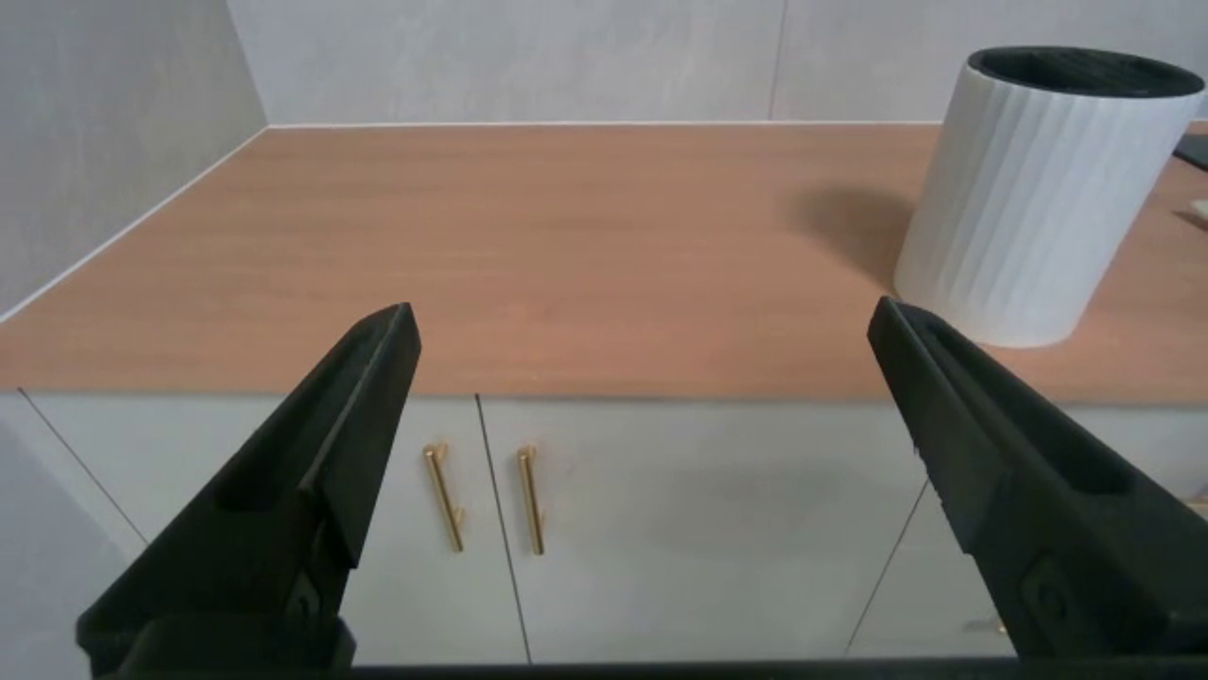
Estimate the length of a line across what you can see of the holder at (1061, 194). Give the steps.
Actual span ≈ 14.6 cm
Edges: (943, 131), (1127, 230)
Span in pixels = sqrt((1127 - 943)^2 + (230 - 131)^2) = 209 px
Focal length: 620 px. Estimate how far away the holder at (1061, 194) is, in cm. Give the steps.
Depth = focal length * actual span / span in pixels = 620 * 14.6 / 209 = 43.3 cm
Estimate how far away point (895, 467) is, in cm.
54.6
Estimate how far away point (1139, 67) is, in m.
0.439
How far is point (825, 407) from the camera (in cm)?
48.7
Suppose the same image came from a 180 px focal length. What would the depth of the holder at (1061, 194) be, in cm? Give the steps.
Depth = focal length * actual span / span in pixels = 180 * 14.6 / 209 = 12.6 cm
